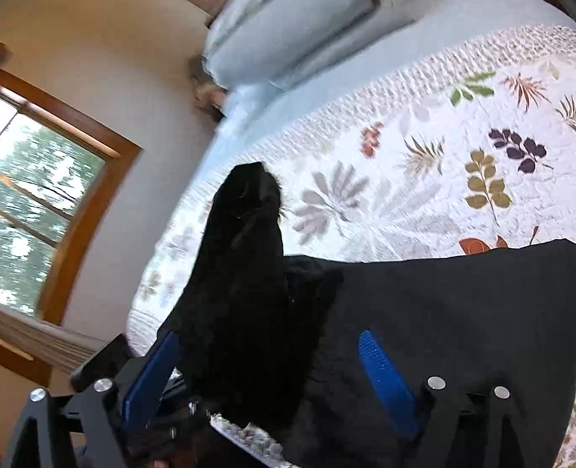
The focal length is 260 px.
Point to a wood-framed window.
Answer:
[15, 205]

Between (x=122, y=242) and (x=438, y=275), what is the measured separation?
166.4cm

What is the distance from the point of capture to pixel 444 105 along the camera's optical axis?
1.108 ft

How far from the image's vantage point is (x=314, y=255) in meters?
0.405

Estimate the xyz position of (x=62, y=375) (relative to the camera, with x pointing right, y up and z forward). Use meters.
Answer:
(-1.223, -0.741, 0.847)

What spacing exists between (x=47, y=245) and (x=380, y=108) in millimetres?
1796

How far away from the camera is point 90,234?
49.03 inches

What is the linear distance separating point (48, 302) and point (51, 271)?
188mm

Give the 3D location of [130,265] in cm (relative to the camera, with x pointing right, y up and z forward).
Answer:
(-97.9, -17.6, 140.3)

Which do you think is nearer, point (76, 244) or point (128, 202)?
point (76, 244)

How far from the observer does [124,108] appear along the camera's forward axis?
1.475 meters

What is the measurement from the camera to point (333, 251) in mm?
379

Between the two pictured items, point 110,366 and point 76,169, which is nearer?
point 110,366

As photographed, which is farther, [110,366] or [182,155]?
[182,155]

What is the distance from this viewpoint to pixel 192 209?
961 millimetres

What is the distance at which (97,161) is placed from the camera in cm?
138.3

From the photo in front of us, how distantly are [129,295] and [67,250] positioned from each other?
0.502m

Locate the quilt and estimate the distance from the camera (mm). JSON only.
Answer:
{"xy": [438, 163], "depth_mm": 305}

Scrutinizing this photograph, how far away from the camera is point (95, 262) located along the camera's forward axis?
1241 mm
